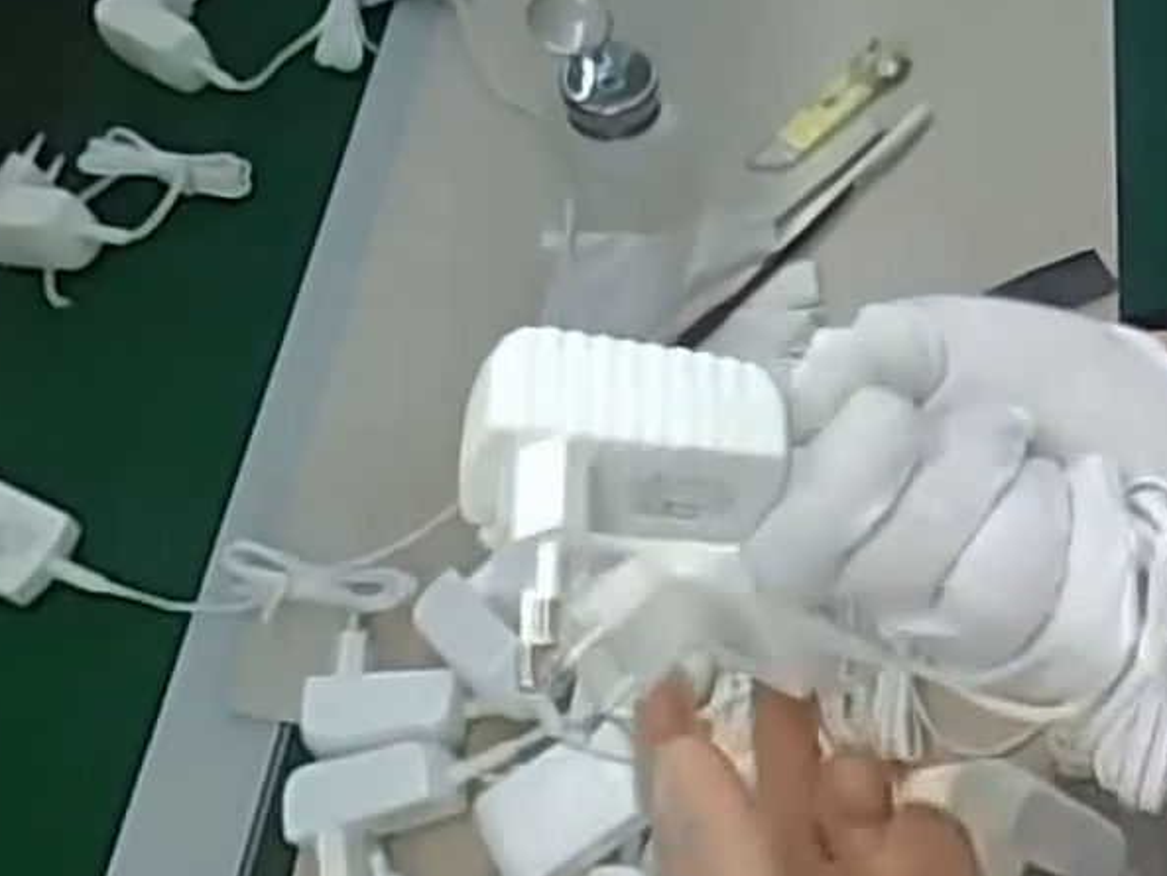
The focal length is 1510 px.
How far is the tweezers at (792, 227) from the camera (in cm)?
72.7
